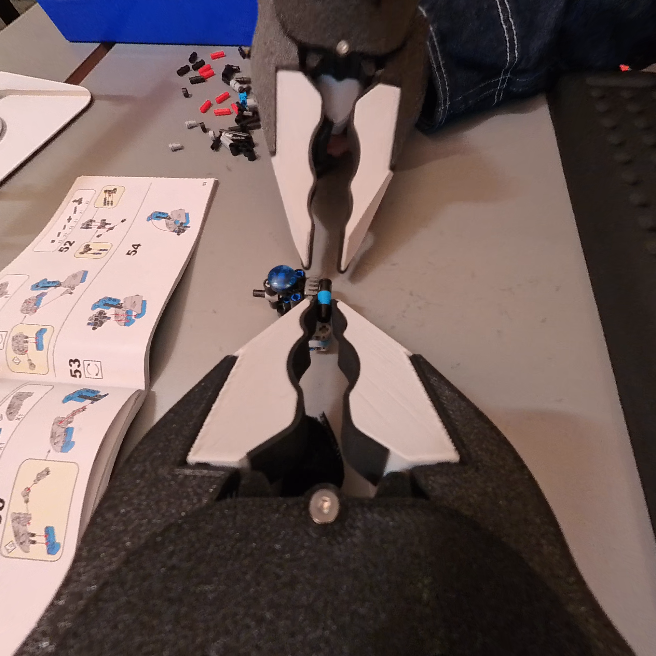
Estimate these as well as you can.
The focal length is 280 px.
| range to the spot at pixel column 651, row 525 (m) | 0.133 |
| the spot at pixel column 482, row 151 observed depth (m) | 0.243 |
| depth reading for the spot at pixel column 242, row 412 (m) | 0.074 |
| range to the spot at pixel column 166, row 473 (m) | 0.060 |
| Distance (the spot at pixel column 152, row 207, the spot at pixel column 603, row 604) (m) | 0.364 |
